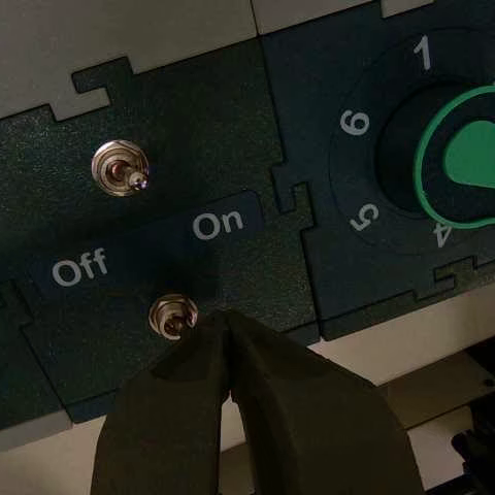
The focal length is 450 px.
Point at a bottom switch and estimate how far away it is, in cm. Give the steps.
Location: (173, 316)
Edge pixels: (158, 333), (188, 297)
Apparent size = √((188 − 158)² + (333 − 297)²) = 47 px
Actual size ≈ 1.6 cm
Distance = focal length × actual size / apparent size = 450 × 1.6 / 47 = 15.3 cm
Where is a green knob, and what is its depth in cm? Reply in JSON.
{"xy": [484, 159], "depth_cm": 12.8}
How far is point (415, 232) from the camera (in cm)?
15.8
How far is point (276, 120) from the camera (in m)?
0.14
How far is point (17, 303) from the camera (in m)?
0.14
